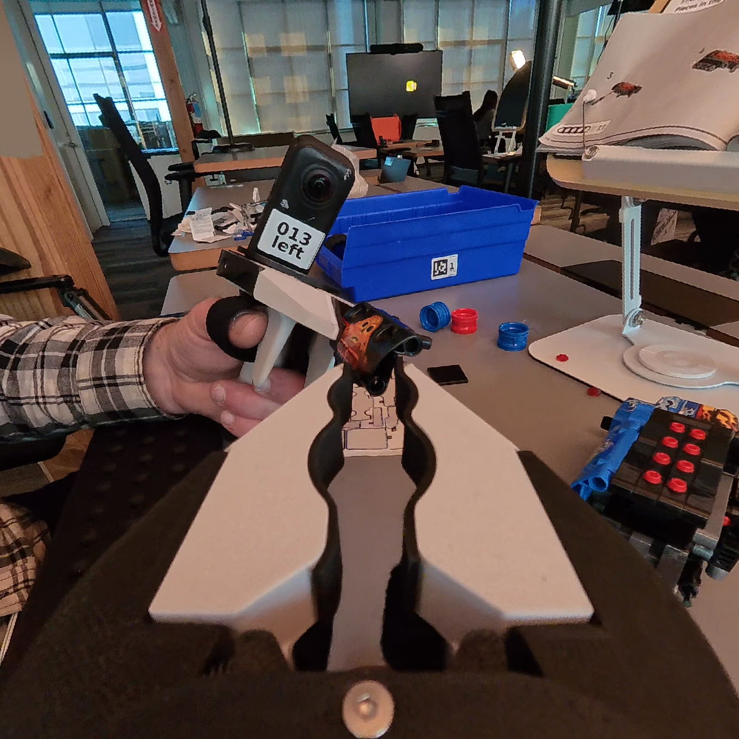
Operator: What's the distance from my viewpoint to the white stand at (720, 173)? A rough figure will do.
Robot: 11 inches.
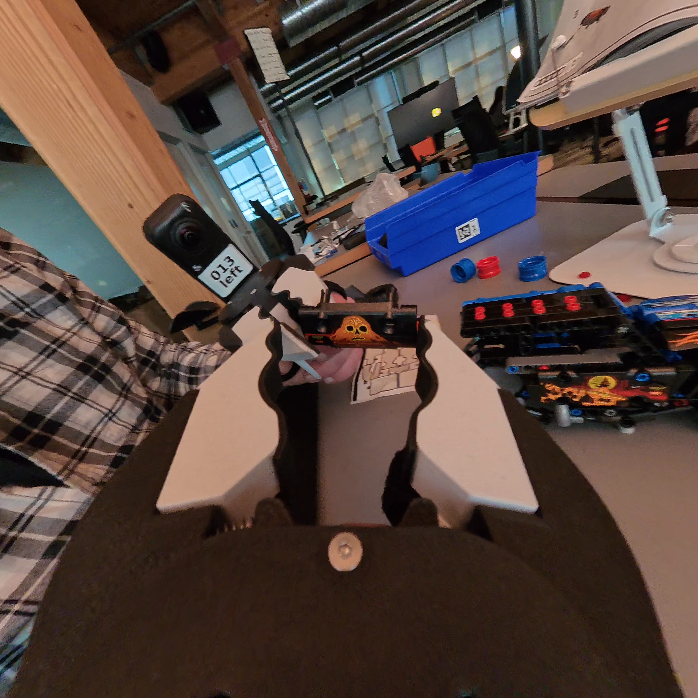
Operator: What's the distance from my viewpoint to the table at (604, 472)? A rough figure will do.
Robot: 7 inches.
